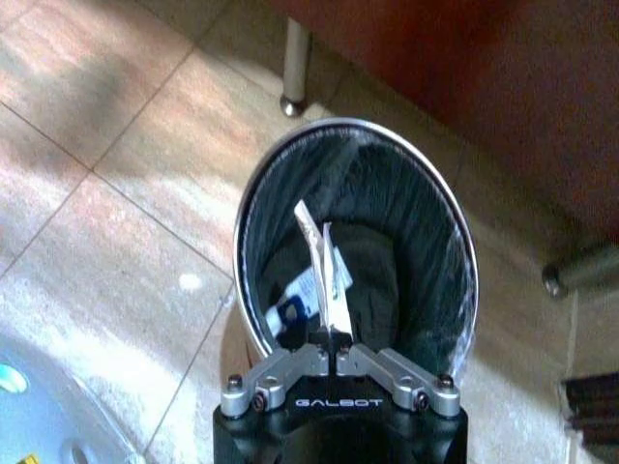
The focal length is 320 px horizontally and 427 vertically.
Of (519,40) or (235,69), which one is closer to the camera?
(519,40)

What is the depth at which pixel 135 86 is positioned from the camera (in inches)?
24.83

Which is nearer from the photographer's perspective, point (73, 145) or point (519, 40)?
point (519, 40)

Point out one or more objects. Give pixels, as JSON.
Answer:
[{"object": "trash bin", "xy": [254, 193]}, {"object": "white packet", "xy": [323, 280]}]

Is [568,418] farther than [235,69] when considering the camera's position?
No

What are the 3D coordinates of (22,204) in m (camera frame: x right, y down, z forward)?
(-0.489, -0.042, 0.524)

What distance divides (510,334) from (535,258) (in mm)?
152

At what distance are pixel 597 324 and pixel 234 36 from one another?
85.0 centimetres

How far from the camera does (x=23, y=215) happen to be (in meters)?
0.519

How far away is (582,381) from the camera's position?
532 millimetres

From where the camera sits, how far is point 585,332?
0.584 meters

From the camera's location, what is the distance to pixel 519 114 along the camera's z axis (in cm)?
40.1

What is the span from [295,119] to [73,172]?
0.421 metres

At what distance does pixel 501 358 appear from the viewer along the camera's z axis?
22.32 inches

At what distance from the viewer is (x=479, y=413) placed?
53.0cm

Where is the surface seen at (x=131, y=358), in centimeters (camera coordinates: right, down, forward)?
(-27.9, 13.9, 47.8)

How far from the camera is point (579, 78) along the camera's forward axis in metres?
0.347

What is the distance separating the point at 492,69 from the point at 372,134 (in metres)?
0.178
